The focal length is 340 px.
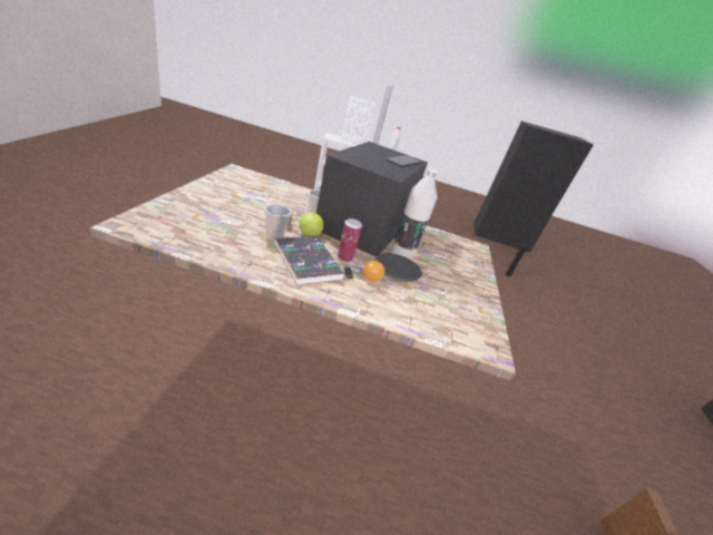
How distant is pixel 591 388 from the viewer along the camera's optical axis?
89.56 inches

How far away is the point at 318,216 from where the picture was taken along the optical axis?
1173 millimetres

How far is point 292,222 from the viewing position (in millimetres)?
1257

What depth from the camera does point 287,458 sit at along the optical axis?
1.473 m

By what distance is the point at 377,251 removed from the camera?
1.177 metres

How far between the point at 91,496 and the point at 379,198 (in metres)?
1.441

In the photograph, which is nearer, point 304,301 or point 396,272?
point 304,301

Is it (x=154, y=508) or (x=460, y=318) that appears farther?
(x=154, y=508)

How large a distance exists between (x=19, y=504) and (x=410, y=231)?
160.0 centimetres

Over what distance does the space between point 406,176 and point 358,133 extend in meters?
1.572

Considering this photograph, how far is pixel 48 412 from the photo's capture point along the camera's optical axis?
140.6cm

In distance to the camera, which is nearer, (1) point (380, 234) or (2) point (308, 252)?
(2) point (308, 252)

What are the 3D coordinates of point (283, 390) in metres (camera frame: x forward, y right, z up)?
(1.737, -0.368, -0.620)

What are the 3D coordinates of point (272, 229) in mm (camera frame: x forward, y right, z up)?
(1092, -266, 122)

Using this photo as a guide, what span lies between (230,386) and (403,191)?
126.5 centimetres

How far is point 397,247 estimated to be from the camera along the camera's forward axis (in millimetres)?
1216

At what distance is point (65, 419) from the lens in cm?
139.9
